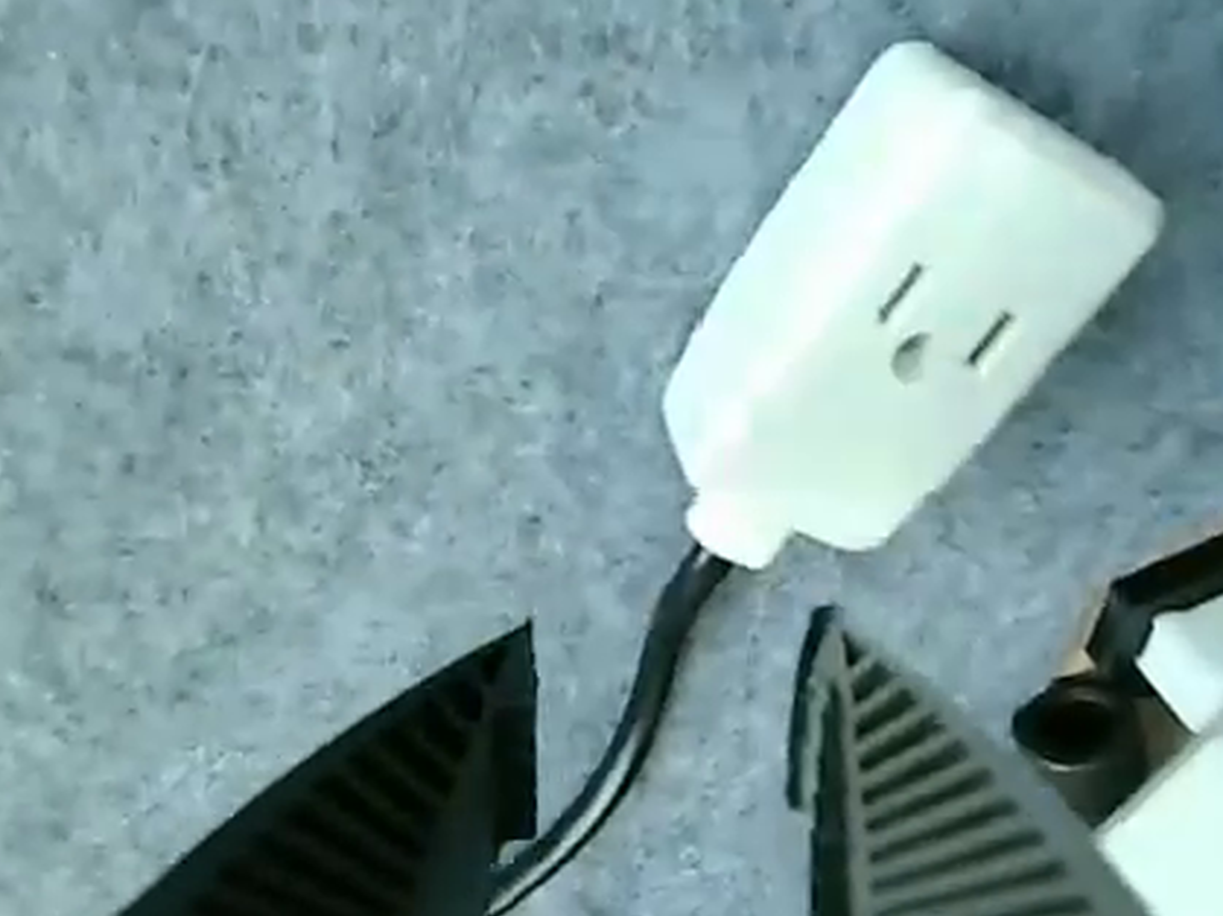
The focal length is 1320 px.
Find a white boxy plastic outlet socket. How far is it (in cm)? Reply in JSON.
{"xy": [900, 316], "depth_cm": 13.1}
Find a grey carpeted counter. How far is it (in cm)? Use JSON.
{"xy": [115, 229], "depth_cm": 13.3}
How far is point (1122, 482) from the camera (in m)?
0.172
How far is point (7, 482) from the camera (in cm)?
14.5
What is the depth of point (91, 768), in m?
0.169
